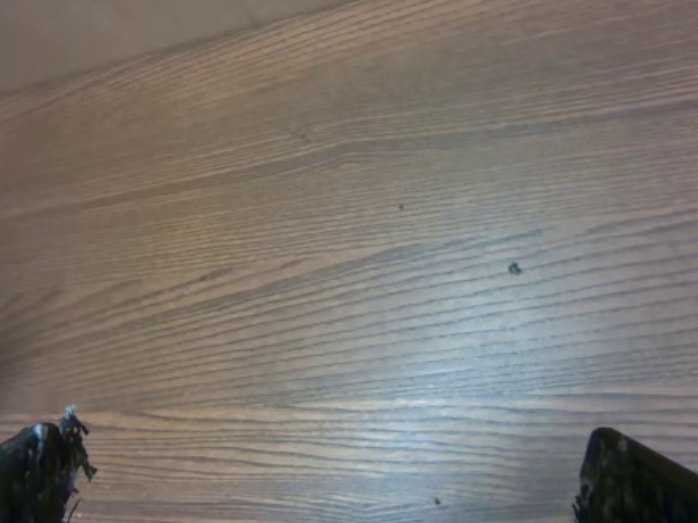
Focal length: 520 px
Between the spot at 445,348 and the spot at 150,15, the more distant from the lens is the spot at 150,15.
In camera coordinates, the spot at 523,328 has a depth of 37.9 cm.
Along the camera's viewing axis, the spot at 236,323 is 44.0 cm out.
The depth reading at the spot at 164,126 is 52.2 cm.
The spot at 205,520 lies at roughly 40.1 cm from the camera.
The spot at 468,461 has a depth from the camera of 36.4 cm.
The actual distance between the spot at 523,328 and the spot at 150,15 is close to 45.5 cm.
